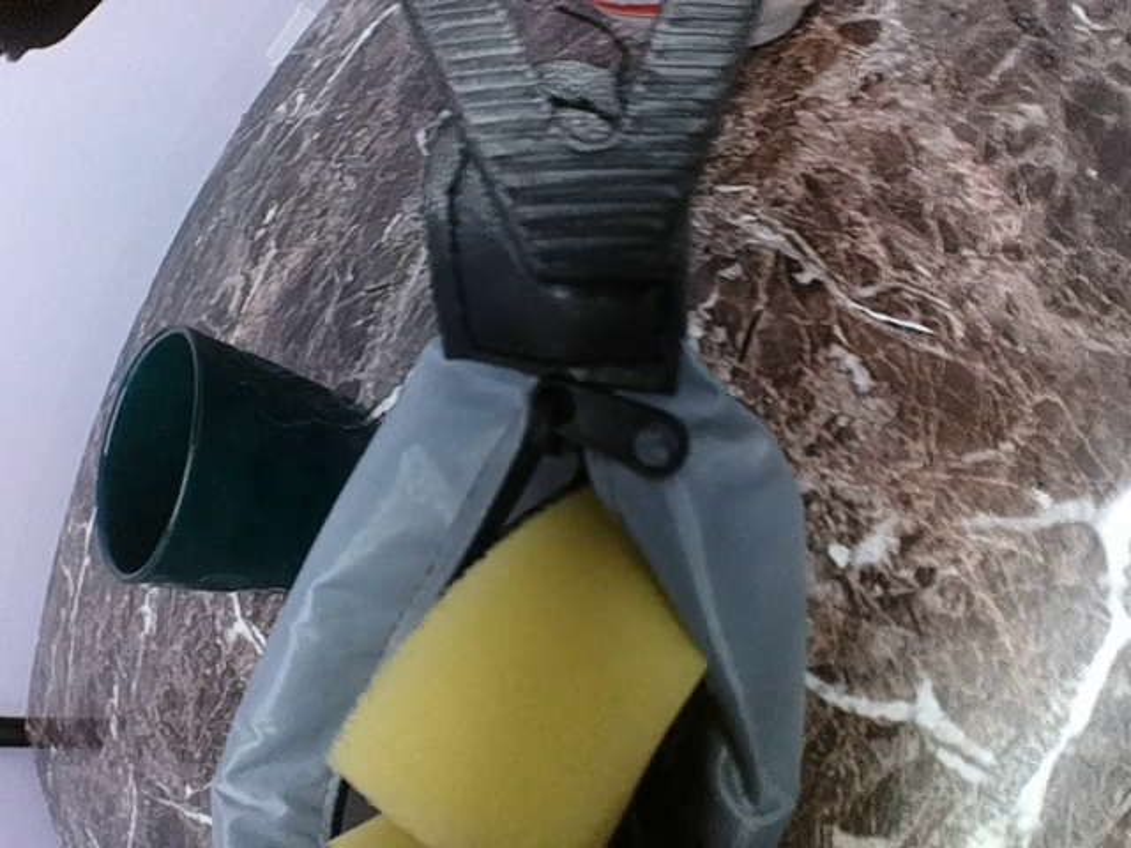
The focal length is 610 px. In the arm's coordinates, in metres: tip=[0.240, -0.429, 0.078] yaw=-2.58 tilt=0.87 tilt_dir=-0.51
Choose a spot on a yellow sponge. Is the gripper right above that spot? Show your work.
Yellow sponge: at (513, 725)
Spot straight below the gripper: (688, 696)
Offset right in the picture ≈ 0.016 m, ignoring height (the point only appears left of the landing spot because of the viewpoint)
Offset up in the picture ≈ 0.012 m, ignoring height (the point only appears below the landing spot because of the viewpoint)
Picture right, in the arm's axes = (cos(yaw), sin(yaw)) = (cos(-2.58), sin(-2.58)) = (-0.846, -0.533)
Picture up, in the arm's axes = (-sin(yaw), cos(yaw)) = (0.533, -0.846)
Move = offset right * picture right + offset up * picture up = 0.016 * (-0.846, -0.533) + 0.012 * (0.533, -0.846) = (-0.007, -0.019) m
Target = tip + move = (0.240, -0.429) + (-0.007, -0.019) = (0.233, -0.448) m
Distance to move = sqrt((-0.007)^2 + (-0.019)^2) = 0.02025 m
Lined up (within 0.02 m)? 0.02025 >= 0.02, so no
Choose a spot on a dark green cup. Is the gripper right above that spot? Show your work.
Dark green cup: at (230, 454)
Spot straight below the gripper: (688, 696)
Offset right in the picture ≈ -0.105 m
Offset up in the picture ≈ 0.065 m
Picture right, in the arm's axes = (cos(yaw), sin(yaw)) = (cos(-2.58), sin(-2.58)) = (-0.846, -0.533)
Picture up, in the arm's axes = (-sin(yaw), cos(yaw)) = (0.533, -0.846)
Move = offset right * picture right + offset up * picture up = -0.105 * (-0.846, -0.533) + 0.065 * (0.533, -0.846) = (0.123, 0.001) m
Target = tip + move = (0.240, -0.429) + (0.123, 0.001) = (0.363, -0.428) m
Distance to move = sqrt(0.123^2 + 0.001^2) = 0.123 m
Lined up (within 0.02 m)? 0.123 >= 0.02, so no
